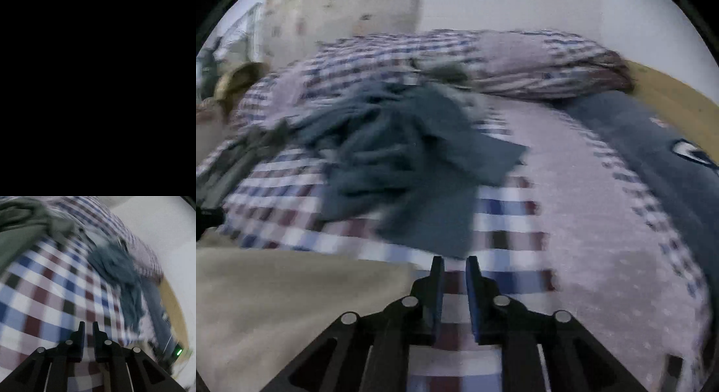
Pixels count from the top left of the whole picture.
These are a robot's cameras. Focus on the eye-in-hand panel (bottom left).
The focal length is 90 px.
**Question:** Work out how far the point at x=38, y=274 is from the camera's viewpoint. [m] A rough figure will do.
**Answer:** 0.13 m

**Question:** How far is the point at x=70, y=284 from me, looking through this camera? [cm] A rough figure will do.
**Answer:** 17 cm

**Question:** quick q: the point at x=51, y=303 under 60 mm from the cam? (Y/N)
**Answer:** N

